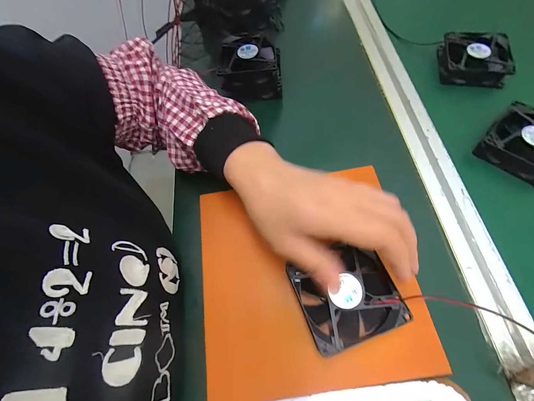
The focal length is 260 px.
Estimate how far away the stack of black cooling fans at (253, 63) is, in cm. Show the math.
Endpoints: (215, 69), (280, 69)
True size ≈ 9.4 cm
Size in pixels = 280 − 215 = 65 px
Depth = focal length × true size ÷ size in pixels = 260 × 9.4 ÷ 65 = 37.6 cm
